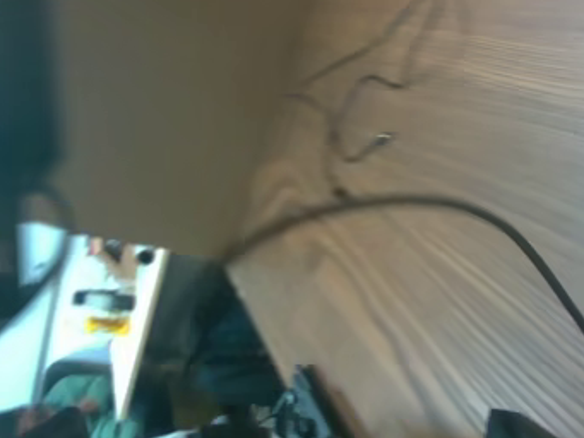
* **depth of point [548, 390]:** 35.4 centimetres
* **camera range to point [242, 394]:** 211.4 centimetres
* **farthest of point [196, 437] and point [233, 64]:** point [233, 64]
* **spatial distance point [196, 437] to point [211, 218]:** 55.2 centimetres
